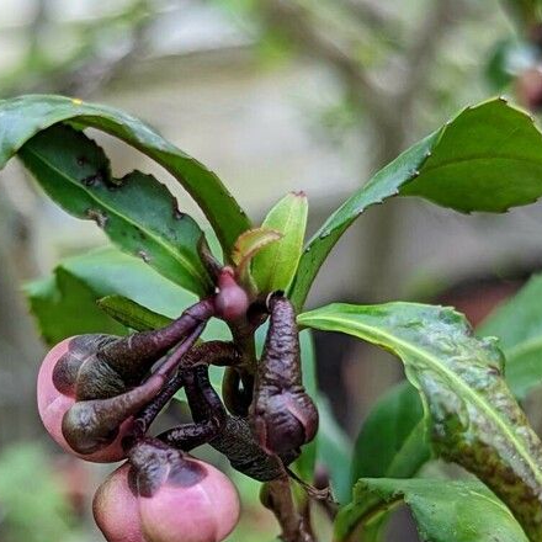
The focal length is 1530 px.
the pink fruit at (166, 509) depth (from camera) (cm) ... 14.7
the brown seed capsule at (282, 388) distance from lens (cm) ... 14.7
